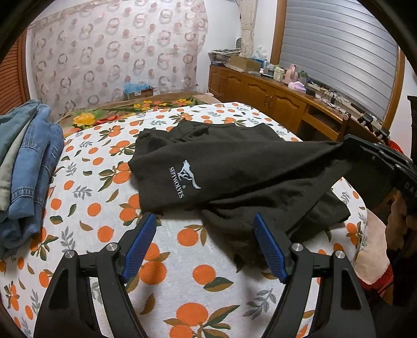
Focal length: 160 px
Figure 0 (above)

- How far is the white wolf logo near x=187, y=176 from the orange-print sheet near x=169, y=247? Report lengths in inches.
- 3.0in.
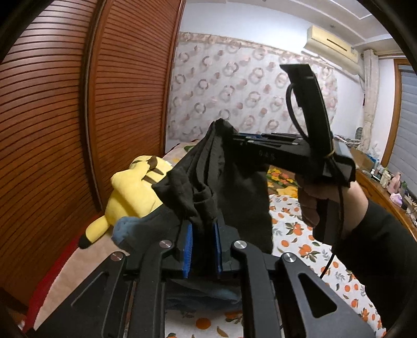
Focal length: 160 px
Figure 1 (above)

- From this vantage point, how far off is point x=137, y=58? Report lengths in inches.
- 24.0in.
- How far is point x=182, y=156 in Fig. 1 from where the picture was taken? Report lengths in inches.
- 45.1in.
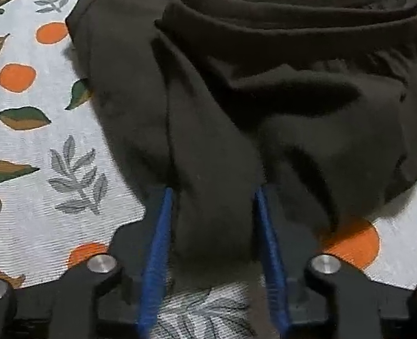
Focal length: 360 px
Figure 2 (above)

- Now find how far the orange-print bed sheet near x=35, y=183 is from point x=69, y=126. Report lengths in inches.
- 1.2in.
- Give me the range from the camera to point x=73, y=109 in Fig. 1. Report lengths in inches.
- 16.1in.
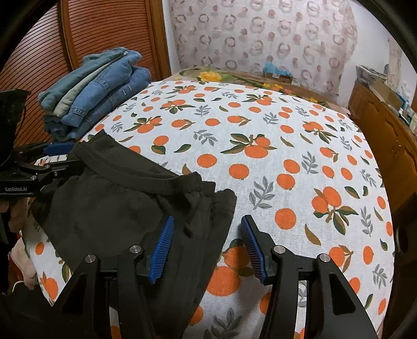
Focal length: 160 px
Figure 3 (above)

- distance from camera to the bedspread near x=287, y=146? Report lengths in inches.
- 7.3in.
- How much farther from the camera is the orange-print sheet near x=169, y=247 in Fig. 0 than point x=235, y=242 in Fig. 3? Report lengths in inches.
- 0.9in.
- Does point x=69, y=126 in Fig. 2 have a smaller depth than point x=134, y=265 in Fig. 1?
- No.
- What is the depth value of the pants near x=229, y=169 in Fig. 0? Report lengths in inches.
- 6.3in.
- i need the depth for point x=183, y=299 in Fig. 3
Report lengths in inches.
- 3.3in.
